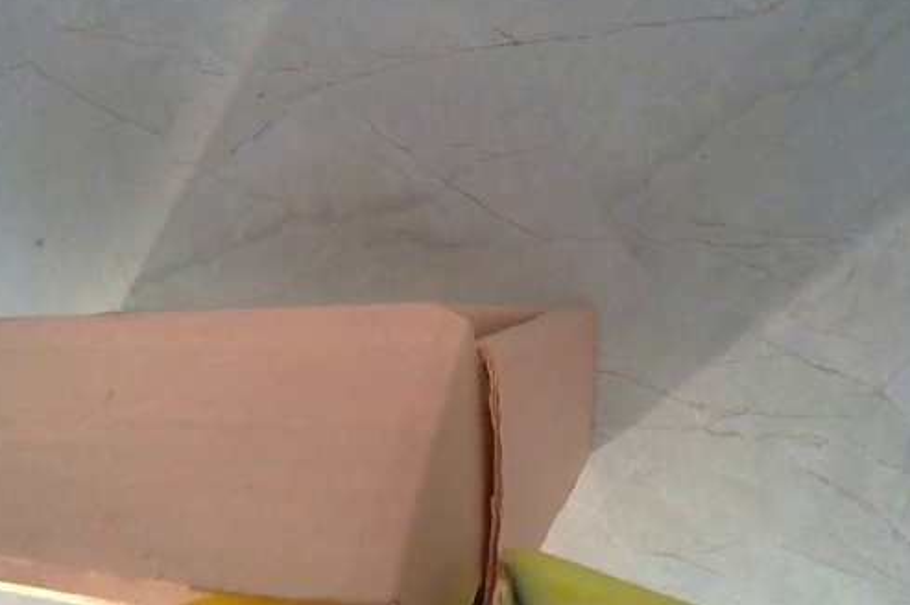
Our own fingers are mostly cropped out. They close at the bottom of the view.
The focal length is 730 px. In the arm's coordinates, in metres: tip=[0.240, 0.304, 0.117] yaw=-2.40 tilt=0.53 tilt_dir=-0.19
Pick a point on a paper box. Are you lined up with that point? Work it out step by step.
Paper box: pixel (309, 454)
Where the gripper would land: (433, 587)
Error right in the image ≈ -0.011 m
Error up in the image ≈ 0.019 m
Image right, in the arm's axes = (cos(yaw), sin(yaw)) = (cos(-2.40), sin(-2.40)) = (-0.737, -0.675)
Image up, in the arm's axes = (-sin(yaw), cos(yaw)) = (0.675, -0.737)
Move = error right × image right + error up × image up = -0.011 × (-0.737, -0.675) + 0.019 × (0.675, -0.737) = (0.021, -0.007) m
Target = tip + move = (0.240, 0.304) + (0.021, -0.007) = (0.261, 0.297) m
Length of the move = √(0.021² + (-0.007)²) = 0.022 m
Lined up (within 0.02 m)? 0.022 ≥ 0.02, so no
